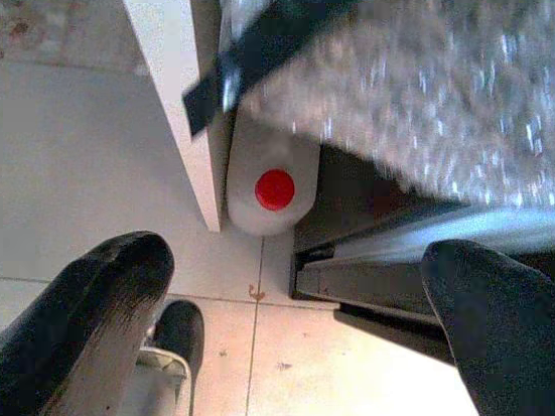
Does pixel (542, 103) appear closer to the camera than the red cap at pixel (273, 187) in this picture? Yes.
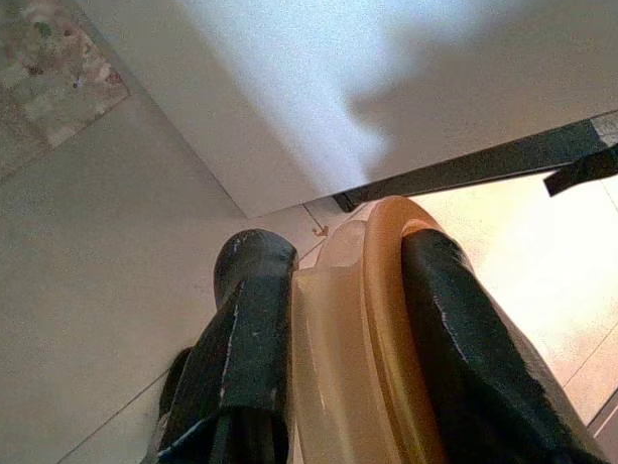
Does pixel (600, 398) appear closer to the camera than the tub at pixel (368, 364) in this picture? No.
